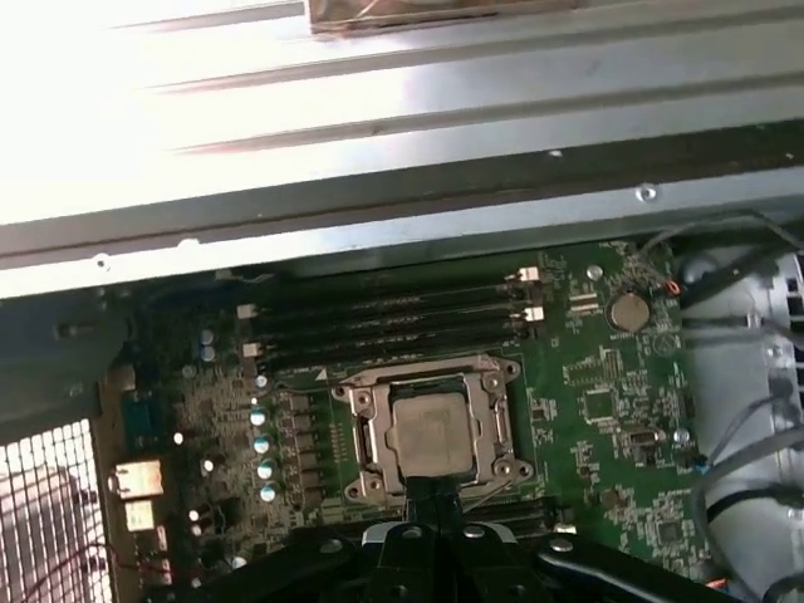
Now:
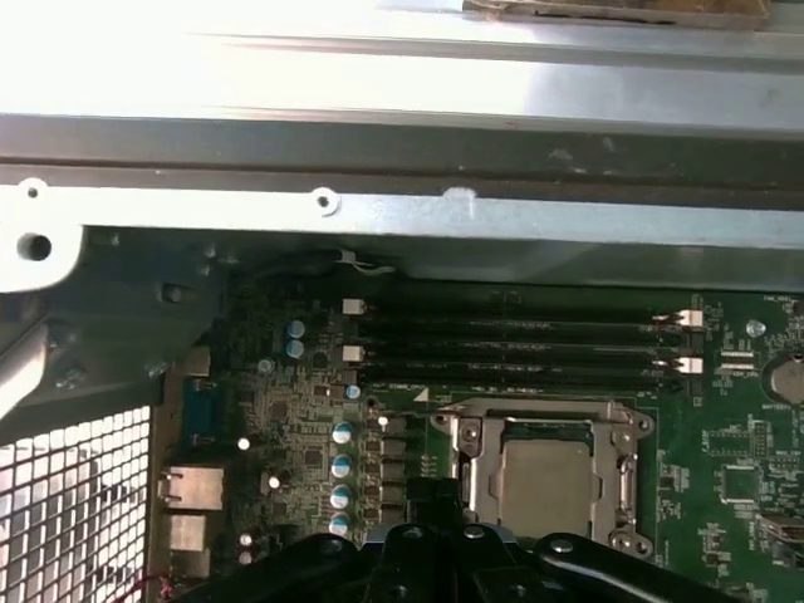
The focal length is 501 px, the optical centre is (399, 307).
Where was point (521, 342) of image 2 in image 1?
[397, 317]
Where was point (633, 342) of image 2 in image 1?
[493, 301]
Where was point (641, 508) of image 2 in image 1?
[518, 438]
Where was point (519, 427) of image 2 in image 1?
[406, 388]
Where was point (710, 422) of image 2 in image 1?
[568, 358]
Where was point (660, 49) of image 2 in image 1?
[491, 39]
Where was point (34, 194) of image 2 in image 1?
out of view
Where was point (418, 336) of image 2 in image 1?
[310, 325]
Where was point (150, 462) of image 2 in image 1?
[97, 465]
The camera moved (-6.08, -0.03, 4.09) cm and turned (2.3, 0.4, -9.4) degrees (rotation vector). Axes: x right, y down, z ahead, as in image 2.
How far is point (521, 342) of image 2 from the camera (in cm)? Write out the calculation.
Match in image 1: (397, 317)
Lens distortion: small
Corrected for the turn = (397, 317) rotated by (-2.3, -0.4, 9.4) degrees = (390, 336)
Parallax in x = 390 - 521 = -131 px
Pixels from centre = 390 - 399 = -9 px
Depth = (focal length * move right - pixels from centre * move ahead) / parallax = (501 * (-6.08) - (-9) * 4.09) / (-131) = (-3046.08 - (-36.81)) / (-131) = -3009.27 / (-131) = 23.0 cm
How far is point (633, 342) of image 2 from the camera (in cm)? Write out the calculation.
Match in image 1: (493, 301)
Lens distortion: small
Corrected for the turn = (493, 301) rotated by (-2.3, -0.4, 9.4) degrees = (488, 336)
Parallax in x = 488 - 633 = -145 px
Pixels from centre = 488 - 399 = 89 px
Depth = (focal length * move right - pixels from centre * move ahead) / parallax = (501 * (-6.08) - 89 * 4.09) / (-145) = (-3046.08 - 364.01) / (-145) = -3410.09 / (-145) = 23.5 cm
